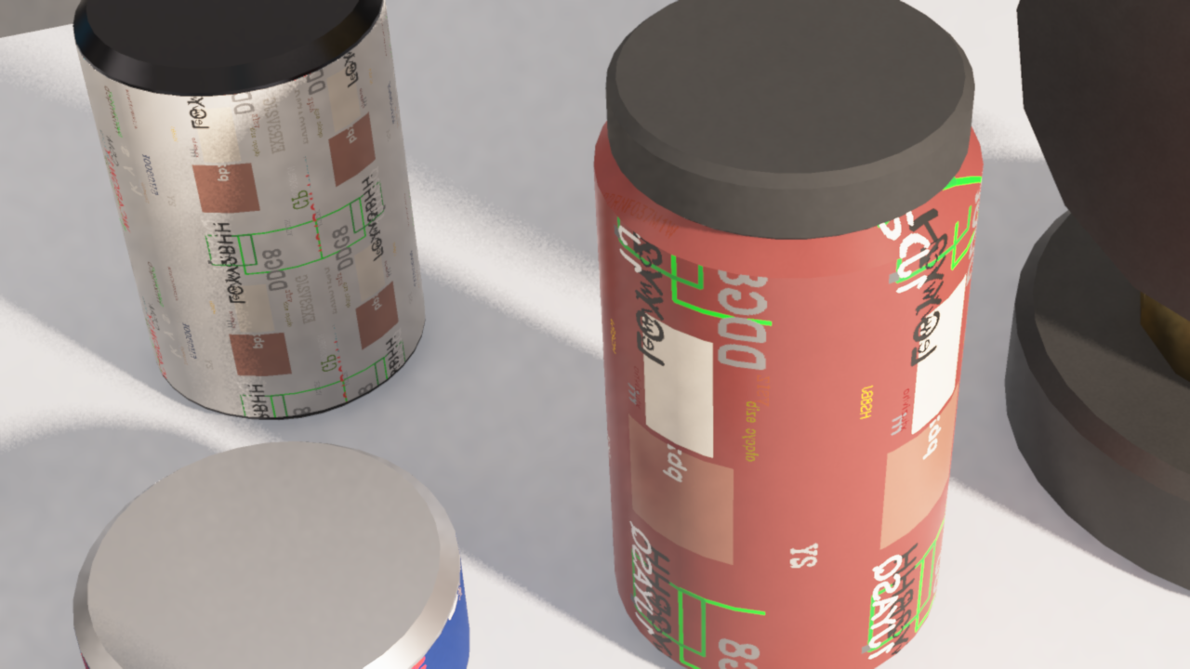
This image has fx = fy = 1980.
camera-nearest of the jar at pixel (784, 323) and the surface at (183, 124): the jar at pixel (784, 323)
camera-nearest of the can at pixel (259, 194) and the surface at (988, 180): the can at pixel (259, 194)
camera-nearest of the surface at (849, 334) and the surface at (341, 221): the surface at (849, 334)
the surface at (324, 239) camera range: 19.0 inches
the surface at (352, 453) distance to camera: 18.1 inches
